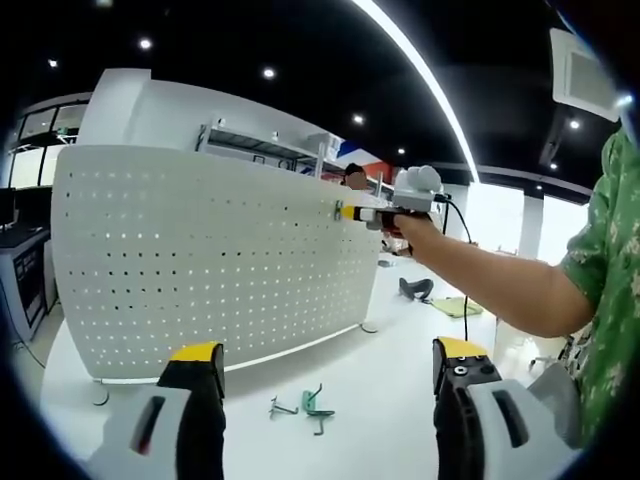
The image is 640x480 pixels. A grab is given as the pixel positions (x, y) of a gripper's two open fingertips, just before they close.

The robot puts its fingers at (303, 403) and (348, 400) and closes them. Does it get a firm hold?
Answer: No

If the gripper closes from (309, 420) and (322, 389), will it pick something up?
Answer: Yes

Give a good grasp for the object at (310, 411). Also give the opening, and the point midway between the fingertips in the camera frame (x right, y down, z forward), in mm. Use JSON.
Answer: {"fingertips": [[303, 416], [327, 391]], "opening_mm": 75, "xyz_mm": [-15, 263, 279]}

